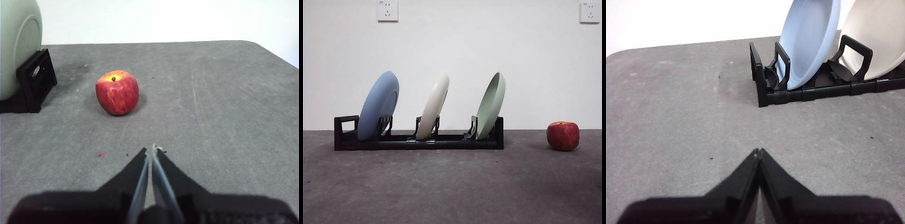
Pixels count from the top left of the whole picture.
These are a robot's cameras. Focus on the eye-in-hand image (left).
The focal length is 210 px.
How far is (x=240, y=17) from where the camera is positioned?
69.6 centimetres

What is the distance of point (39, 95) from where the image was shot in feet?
1.282

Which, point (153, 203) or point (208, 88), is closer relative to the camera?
point (153, 203)

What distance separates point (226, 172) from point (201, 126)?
0.314ft

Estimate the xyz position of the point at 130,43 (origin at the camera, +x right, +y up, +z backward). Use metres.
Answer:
(-0.078, 0.233, -0.725)

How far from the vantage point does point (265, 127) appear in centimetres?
34.1

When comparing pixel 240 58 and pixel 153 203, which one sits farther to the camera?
pixel 240 58

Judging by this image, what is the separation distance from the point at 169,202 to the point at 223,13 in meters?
0.736

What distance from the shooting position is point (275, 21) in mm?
708

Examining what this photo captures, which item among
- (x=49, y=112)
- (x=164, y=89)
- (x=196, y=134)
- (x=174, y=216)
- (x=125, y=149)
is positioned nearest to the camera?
(x=174, y=216)

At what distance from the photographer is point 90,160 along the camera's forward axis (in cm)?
28.2

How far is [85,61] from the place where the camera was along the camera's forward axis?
0.586 meters

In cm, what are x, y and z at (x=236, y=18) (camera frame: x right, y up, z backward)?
(27.7, 30.7, -69.9)

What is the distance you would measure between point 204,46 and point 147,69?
264 millimetres

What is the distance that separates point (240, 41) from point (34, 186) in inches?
29.51

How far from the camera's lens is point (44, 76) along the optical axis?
1.368 ft

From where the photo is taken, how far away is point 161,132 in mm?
333
